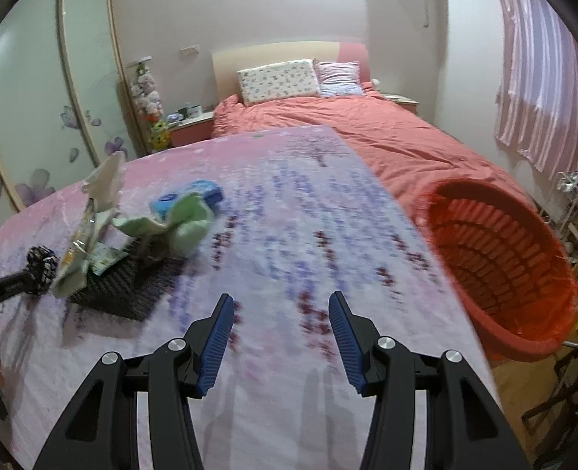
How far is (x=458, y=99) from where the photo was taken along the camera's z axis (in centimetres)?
188.4

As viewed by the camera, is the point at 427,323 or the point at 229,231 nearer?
the point at 427,323

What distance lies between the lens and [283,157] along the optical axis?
33.2 cm

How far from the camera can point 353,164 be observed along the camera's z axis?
30.6 centimetres

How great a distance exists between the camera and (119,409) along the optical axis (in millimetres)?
43

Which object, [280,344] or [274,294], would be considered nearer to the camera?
[280,344]

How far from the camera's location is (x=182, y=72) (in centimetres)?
161.9

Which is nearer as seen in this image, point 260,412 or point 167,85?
point 260,412

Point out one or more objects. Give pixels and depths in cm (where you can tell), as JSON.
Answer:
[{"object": "coral cover", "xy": [360, 127], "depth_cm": 119.1}, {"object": "pale green bag", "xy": [183, 228], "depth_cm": 17.7}, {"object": "orange slatted basket", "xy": [503, 266]}]

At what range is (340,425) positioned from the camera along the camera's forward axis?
99 millimetres

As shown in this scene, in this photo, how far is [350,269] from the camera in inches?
7.07

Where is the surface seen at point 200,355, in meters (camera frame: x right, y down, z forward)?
(-0.031, 0.042, 0.071)

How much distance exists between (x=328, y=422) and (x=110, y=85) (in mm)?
2319

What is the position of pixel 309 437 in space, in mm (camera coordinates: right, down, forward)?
(12, 111, 95)

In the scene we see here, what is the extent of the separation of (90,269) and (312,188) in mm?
246

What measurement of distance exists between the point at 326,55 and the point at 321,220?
2255 mm

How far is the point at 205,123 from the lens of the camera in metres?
1.70
